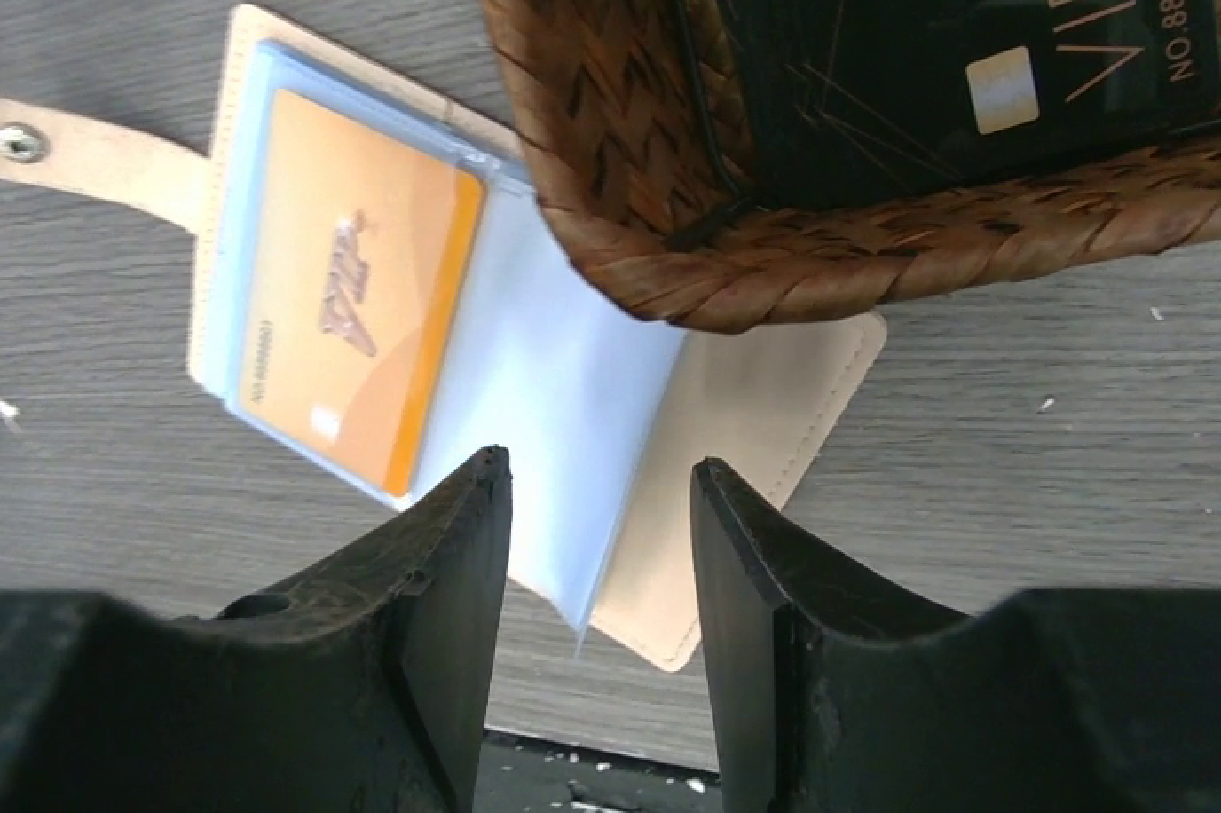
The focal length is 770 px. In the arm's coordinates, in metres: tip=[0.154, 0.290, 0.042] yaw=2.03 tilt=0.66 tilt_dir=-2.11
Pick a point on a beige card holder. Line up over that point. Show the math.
Beige card holder: pixel (764, 386)
Going straight down, the gripper lands at: (626, 448)
Gap right in the image ≈ 0.025 m
Gap up in the image ≈ 0.012 m
Image right, in the arm's axes = (cos(yaw), sin(yaw)) = (cos(2.03), sin(2.03)) = (-0.443, 0.896)
Image up, in the arm's axes = (-sin(yaw), cos(yaw)) = (-0.896, -0.443)
Move = gap right × image right + gap up × image up = 0.025 × (-0.443, 0.896) + 0.012 × (-0.896, -0.443) = (-0.022, 0.017) m
New position = tip + move = (0.154, 0.290) + (-0.022, 0.017) = (0.132, 0.307) m
Length of the move = √((-0.022)² + 0.017²) = 0.028 m
Lined up before the move (within 0.02 m)? 0.028 ≥ 0.02, so no
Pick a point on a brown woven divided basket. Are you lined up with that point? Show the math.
Brown woven divided basket: pixel (790, 267)
Going straight down, the gripper lands at: (626, 448)
Gap right in the image ≈ 0.041 m
Gap up in the image ≈ 0.051 m
Image right, in the arm's axes = (cos(yaw), sin(yaw)) = (cos(2.03), sin(2.03)) = (-0.443, 0.896)
Image up, in the arm's axes = (-sin(yaw), cos(yaw)) = (-0.896, -0.443)
Move = gap right × image right + gap up × image up = 0.041 × (-0.443, 0.896) + 0.051 × (-0.896, -0.443) = (-0.064, 0.014) m
New position = tip + move = (0.154, 0.290) + (-0.064, 0.014) = (0.090, 0.304) m
Length of the move = √((-0.064)² + 0.014²) = 0.066 m
Lined up (within 0.02 m)? 0.066 ≥ 0.02, so no
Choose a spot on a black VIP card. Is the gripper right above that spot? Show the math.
Black VIP card: pixel (941, 71)
Going straight down, the gripper lands at: (626, 448)
Gap right in the image ≈ 0.053 m
Gap up in the image ≈ 0.073 m
Image right, in the arm's axes = (cos(yaw), sin(yaw)) = (cos(2.03), sin(2.03)) = (-0.443, 0.896)
Image up, in the arm's axes = (-sin(yaw), cos(yaw)) = (-0.896, -0.443)
Move = gap right × image right + gap up × image up = 0.053 × (-0.443, 0.896) + 0.073 × (-0.896, -0.443) = (-0.089, 0.015) m
New position = tip + move = (0.154, 0.290) + (-0.089, 0.015) = (0.065, 0.305) m
Length of the move = √((-0.089)² + 0.015²) = 0.090 m
Lined up (within 0.02 m)? 0.090 ≥ 0.02, so no
